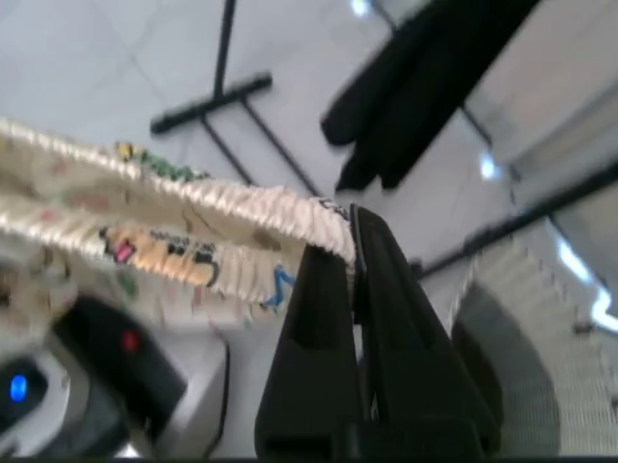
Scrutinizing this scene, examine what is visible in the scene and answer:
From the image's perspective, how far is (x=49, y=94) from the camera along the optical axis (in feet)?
3.564

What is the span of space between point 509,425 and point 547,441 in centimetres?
10.1

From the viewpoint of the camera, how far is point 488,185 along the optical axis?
1.420 meters

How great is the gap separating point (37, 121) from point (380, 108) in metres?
0.952

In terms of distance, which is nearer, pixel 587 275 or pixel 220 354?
pixel 220 354

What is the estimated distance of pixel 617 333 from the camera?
4.456 feet

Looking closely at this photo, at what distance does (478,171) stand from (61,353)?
1.339 m

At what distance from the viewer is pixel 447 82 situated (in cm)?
50.8

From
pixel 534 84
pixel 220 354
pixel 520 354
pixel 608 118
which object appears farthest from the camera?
pixel 534 84

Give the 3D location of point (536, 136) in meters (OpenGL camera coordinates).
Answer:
(0.714, 0.298, -1.302)

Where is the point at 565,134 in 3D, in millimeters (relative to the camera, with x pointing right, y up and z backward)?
(768, 291, -1235)

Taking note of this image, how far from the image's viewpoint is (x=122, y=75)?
116.8 cm

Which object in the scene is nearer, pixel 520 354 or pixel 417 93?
pixel 417 93

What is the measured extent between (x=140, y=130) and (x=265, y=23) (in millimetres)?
593

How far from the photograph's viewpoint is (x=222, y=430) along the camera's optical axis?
2.692 feet

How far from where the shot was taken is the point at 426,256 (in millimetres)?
1247

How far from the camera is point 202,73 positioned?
124.6 centimetres

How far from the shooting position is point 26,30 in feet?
3.717

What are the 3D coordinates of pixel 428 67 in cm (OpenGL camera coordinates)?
(13.3, 18.3, -46.4)

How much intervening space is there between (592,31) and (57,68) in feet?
4.776

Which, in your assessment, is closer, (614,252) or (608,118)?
(608,118)

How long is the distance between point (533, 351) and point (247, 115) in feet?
3.147

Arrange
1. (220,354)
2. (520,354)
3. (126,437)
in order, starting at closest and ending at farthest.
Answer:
1. (126,437)
2. (220,354)
3. (520,354)
